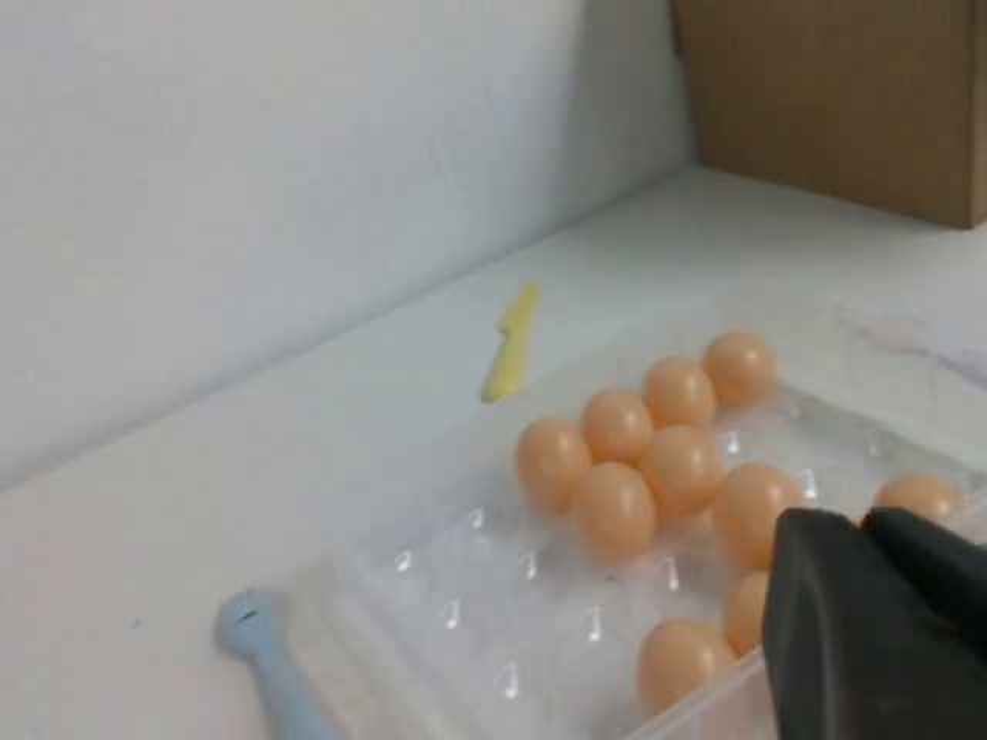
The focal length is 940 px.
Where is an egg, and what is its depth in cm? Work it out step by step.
Location: (614, 517)
Edges: (591, 470), (634, 557)
Span in pixels = √((634 − 591)² + (557 − 470)²) = 97 px
Real span ≈ 4.9 cm
Distance from the camera = focal length × real span / span in pixels = 940 × 4.9 / 97 = 47.5 cm
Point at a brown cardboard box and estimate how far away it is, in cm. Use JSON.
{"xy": [844, 99], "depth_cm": 75.9}
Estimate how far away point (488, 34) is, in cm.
80.9
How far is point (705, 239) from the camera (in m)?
0.822
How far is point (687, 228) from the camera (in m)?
0.851
